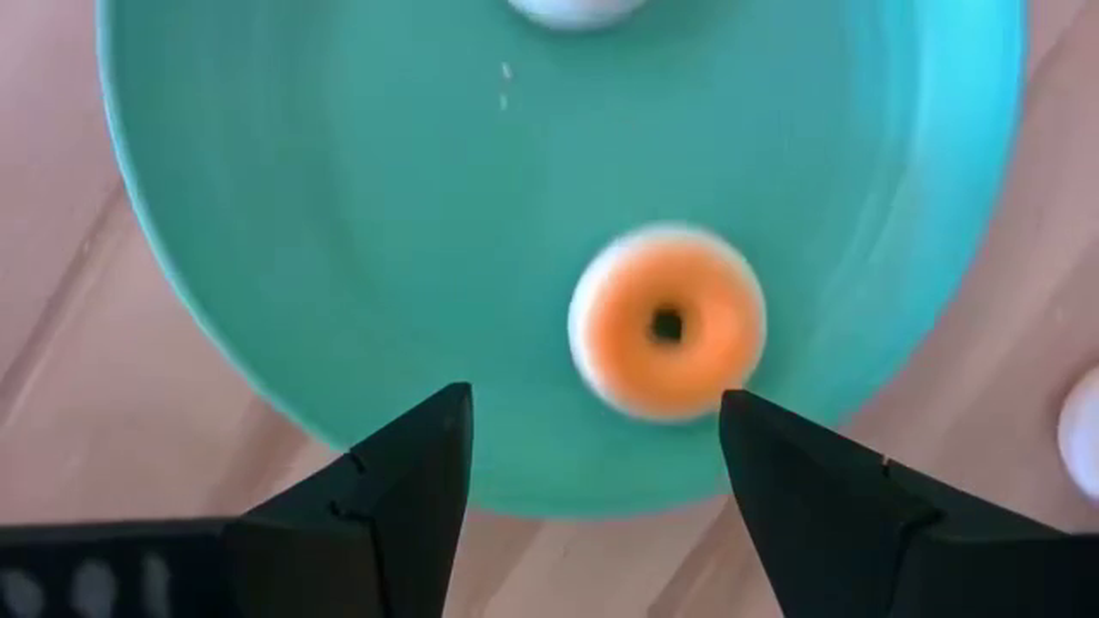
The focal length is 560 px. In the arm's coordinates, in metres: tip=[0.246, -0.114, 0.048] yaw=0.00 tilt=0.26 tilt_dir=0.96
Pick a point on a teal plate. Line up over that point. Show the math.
Teal plate: pixel (260, 206)
Spot straight below the gripper: (579, 375)
Gap right in the image ≈ -0.074 m
Gap up in the image ≈ 0.041 m
Image right, in the arm's axes = (cos(yaw), sin(yaw)) = (cos(0.00), sin(0.00)) = (1.000, 0.000)
Image up, in the arm's axes = (-sin(yaw), cos(yaw)) = (0.000, 1.000)
Move = gap right × image right + gap up × image up = -0.074 × (1.000, 0.000) + 0.041 × (0.000, 1.000) = (-0.074, 0.041) m
New position = tip + move = (0.246, -0.114) + (-0.074, 0.041) = (0.172, -0.073) m
Length of the move = √((-0.074)² + 0.041²) = 0.085 m
Already lined up (within 0.02 m)? 0.085 ≥ 0.02, so no
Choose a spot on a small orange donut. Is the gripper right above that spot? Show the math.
Small orange donut: pixel (667, 323)
Spot straight below the gripper: (579, 375)
Gap right in the image ≈ 0.023 m
Gap up in the image ≈ 0.012 m
Image right, in the arm's axes = (cos(yaw), sin(yaw)) = (cos(0.00), sin(0.00)) = (1.000, 0.000)
Image up, in the arm's axes = (-sin(yaw), cos(yaw)) = (0.000, 1.000)
Move = gap right × image right + gap up × image up = 0.023 × (1.000, 0.000) + 0.012 × (0.000, 1.000) = (0.023, 0.012) m
New position = tip + move = (0.246, -0.114) + (0.023, 0.012) = (0.269, -0.102) m
Length of the move = √(0.023² + 0.012²) = 0.026 m
Lined up (within 0.02 m)? 0.026 ≥ 0.02, so no
